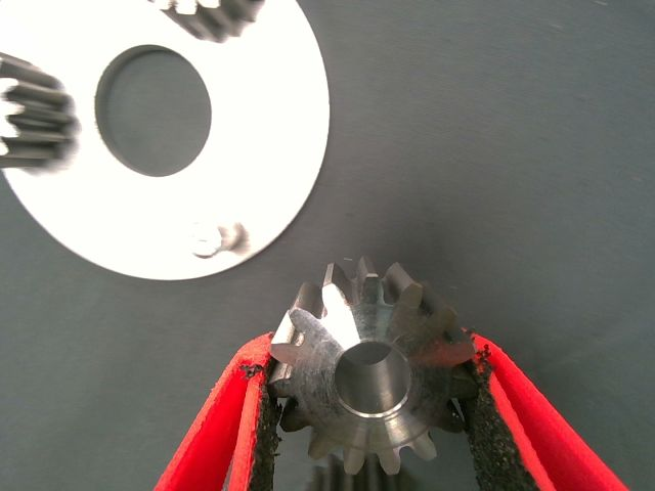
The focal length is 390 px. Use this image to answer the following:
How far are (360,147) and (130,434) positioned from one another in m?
0.17

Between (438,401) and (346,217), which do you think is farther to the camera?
(346,217)

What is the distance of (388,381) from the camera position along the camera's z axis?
8.2 centimetres

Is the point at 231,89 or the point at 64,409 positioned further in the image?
the point at 64,409

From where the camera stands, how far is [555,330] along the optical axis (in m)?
0.17

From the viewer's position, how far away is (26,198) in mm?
161

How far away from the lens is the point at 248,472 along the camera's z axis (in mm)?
61

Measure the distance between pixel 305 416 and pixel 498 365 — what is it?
0.04 metres

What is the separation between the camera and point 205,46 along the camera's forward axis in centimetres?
14.9

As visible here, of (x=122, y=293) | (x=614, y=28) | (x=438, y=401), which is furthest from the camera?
(x=122, y=293)

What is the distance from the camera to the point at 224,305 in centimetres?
17.6

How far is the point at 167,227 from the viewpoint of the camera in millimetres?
163

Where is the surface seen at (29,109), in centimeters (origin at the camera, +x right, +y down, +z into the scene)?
(-10.6, -4.5, 13.5)

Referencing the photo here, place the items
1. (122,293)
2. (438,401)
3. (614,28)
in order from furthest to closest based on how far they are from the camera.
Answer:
(122,293)
(614,28)
(438,401)

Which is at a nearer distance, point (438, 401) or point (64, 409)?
point (438, 401)

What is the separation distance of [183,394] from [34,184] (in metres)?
0.11

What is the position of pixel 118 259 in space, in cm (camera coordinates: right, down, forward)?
(-9.2, 0.8, 16.6)

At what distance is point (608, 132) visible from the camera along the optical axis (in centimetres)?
15.6

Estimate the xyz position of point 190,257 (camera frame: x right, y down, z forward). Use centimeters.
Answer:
(-6.0, 0.7, 16.5)

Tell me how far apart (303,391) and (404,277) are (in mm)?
31

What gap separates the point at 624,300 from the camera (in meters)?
0.17

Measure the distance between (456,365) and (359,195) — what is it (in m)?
0.10

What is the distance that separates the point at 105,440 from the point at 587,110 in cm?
26.3
